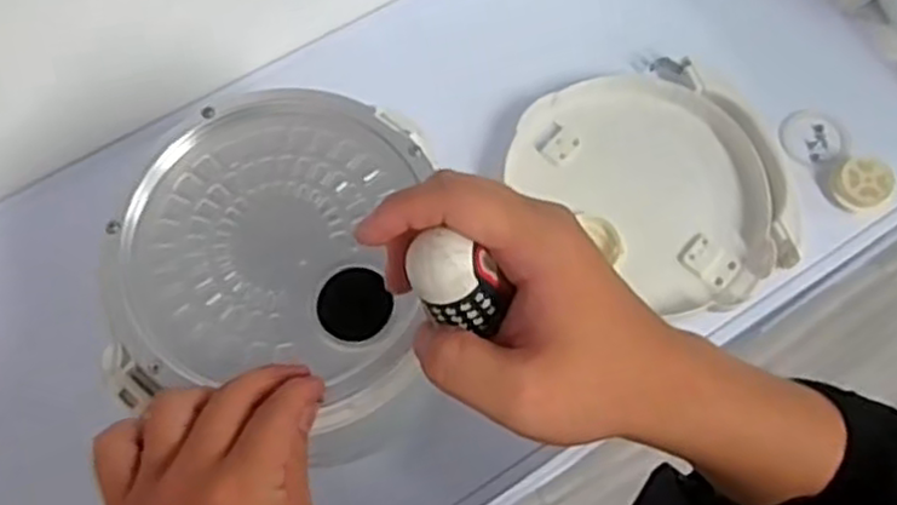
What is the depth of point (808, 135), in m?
0.70
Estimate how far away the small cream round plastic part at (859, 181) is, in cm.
66.7
